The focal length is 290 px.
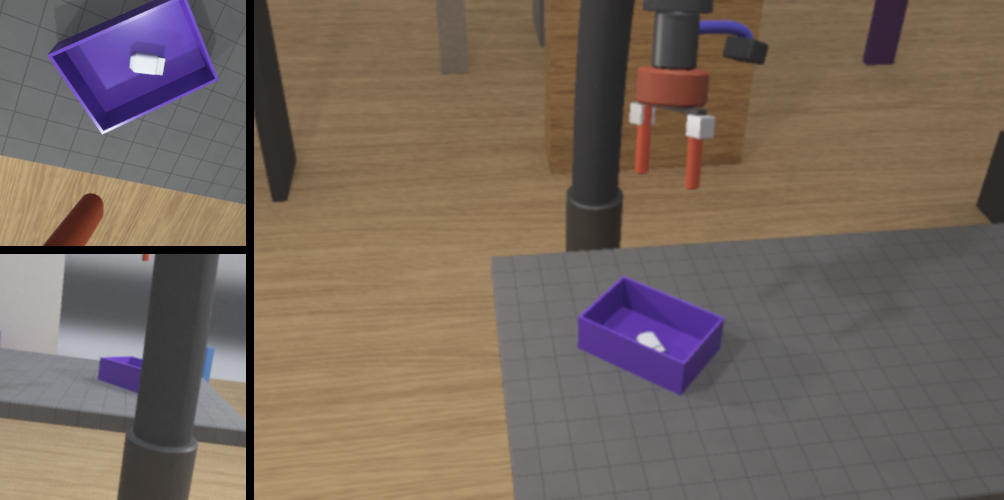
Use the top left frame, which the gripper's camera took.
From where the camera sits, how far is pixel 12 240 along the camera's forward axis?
1.570 metres

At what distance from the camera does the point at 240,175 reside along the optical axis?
462mm

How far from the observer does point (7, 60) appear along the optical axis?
0.375 metres

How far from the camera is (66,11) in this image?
0.346m

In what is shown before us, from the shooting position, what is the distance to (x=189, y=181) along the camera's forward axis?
1.524 ft

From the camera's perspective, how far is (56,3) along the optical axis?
0.342 m

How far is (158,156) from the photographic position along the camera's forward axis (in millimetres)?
440

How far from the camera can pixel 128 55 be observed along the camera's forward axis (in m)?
0.365

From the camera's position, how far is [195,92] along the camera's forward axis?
39.0 centimetres
